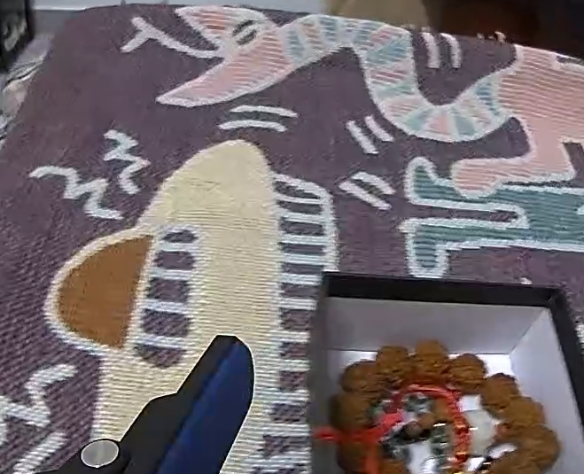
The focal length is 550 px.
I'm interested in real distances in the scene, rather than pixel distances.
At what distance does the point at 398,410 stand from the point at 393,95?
0.253 metres

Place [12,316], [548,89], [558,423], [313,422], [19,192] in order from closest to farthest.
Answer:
[313,422] < [558,423] < [12,316] < [19,192] < [548,89]

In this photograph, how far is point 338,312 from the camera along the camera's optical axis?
0.735ft

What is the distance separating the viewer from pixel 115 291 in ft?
0.849

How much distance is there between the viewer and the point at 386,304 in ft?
0.720

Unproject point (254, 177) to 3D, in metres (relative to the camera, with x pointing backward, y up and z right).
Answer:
(-0.319, 0.034, -0.022)

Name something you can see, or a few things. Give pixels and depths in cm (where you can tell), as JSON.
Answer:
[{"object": "purple woven cloth", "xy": [65, 199], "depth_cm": 28.8}, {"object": "brown bead bracelet", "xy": [521, 408]}]

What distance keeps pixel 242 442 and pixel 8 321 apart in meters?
0.124

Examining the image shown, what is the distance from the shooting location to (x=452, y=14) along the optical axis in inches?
21.97

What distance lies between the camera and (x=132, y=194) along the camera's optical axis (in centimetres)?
30.0

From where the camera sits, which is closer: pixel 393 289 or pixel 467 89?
pixel 393 289

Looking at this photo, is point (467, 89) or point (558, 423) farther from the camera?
point (467, 89)

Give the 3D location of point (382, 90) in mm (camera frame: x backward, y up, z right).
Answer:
(-391, 108, 65)

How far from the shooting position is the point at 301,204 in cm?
31.0

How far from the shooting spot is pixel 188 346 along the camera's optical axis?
245 mm

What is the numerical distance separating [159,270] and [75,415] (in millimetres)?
86

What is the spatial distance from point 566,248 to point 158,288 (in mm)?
239

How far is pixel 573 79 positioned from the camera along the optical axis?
39.0 cm
